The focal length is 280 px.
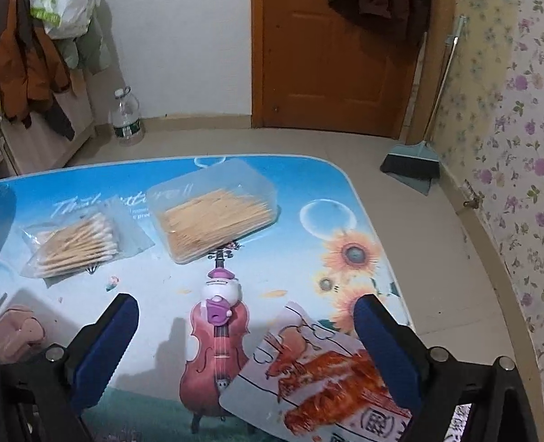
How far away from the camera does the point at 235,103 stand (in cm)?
142.5

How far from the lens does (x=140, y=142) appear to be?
4.574 ft

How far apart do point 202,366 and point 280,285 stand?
0.243 ft

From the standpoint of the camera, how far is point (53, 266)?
0.16 metres

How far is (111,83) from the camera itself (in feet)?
4.08

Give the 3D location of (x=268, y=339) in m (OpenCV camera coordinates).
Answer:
(-0.001, 0.066, 0.143)

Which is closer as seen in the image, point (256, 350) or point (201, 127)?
point (256, 350)

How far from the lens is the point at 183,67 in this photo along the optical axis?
49.09 inches

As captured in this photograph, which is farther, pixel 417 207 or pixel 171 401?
pixel 417 207

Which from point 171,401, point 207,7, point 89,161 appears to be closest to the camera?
point 171,401

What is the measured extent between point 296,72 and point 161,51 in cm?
72.6

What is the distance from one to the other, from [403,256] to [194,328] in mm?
944

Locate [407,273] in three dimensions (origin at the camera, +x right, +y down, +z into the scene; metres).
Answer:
(0.482, 0.184, 0.881)

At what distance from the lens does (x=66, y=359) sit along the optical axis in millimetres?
58

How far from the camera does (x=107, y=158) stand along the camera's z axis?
127.7 centimetres

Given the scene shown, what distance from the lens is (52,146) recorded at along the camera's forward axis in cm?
100.8

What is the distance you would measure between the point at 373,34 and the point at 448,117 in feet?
1.86

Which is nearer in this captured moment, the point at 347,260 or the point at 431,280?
the point at 347,260

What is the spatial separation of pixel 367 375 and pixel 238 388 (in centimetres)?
7.0

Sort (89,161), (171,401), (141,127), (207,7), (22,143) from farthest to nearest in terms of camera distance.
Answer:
(141,127) > (89,161) > (207,7) > (22,143) > (171,401)

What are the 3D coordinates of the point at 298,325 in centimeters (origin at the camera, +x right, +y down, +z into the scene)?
(1.6, 6.0, 15.2)

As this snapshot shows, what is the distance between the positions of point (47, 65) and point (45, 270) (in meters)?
1.07

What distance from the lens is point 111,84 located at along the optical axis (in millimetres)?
1248
